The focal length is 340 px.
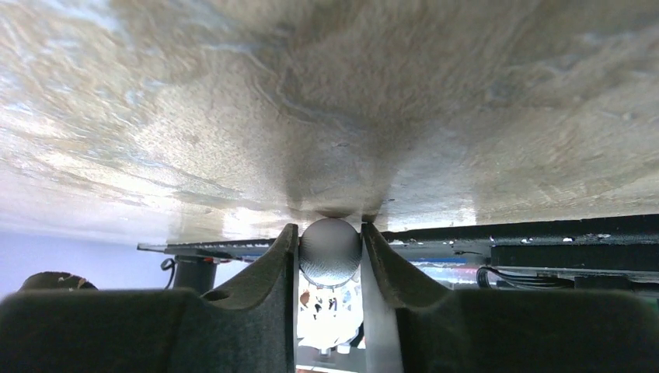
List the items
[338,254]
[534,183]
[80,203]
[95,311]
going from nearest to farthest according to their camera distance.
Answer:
[95,311] < [534,183] < [338,254] < [80,203]

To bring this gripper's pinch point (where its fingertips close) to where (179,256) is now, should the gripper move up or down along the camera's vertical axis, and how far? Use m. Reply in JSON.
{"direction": "down", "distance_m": 0.092}

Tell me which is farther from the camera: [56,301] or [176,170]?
[176,170]

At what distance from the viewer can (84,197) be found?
0.142 meters

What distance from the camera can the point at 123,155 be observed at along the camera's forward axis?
3.02 inches

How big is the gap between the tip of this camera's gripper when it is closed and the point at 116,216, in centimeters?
14.4

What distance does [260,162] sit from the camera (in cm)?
7.3

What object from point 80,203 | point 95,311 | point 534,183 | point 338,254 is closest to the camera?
point 95,311

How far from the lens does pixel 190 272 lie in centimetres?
53.6

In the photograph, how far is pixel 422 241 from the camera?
0.162 m

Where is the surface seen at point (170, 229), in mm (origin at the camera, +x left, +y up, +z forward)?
(133, -30, 270)

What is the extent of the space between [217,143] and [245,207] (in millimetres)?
68

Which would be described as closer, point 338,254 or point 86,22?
point 86,22

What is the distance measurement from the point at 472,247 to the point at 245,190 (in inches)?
4.27

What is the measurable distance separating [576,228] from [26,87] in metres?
0.143

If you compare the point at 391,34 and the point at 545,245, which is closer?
the point at 391,34

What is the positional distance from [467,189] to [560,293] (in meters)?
0.051

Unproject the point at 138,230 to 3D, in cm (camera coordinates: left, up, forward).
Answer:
(17.5, -3.4, 29.7)

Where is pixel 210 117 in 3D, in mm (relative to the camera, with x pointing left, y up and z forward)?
(20, 12, 53)

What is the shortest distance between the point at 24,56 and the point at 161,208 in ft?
0.399

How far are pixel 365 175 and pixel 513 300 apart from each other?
46 mm

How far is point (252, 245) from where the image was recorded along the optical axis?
0.333 metres

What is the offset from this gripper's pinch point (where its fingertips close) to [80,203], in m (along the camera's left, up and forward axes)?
(0.122, 0.010, 0.012)

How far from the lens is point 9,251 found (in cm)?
61.7

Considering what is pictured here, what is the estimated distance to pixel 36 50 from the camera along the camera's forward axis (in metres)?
0.041

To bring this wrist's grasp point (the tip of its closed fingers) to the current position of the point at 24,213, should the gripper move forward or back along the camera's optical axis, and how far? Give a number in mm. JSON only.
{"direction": "forward", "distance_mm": 76}

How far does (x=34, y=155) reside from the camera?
82mm
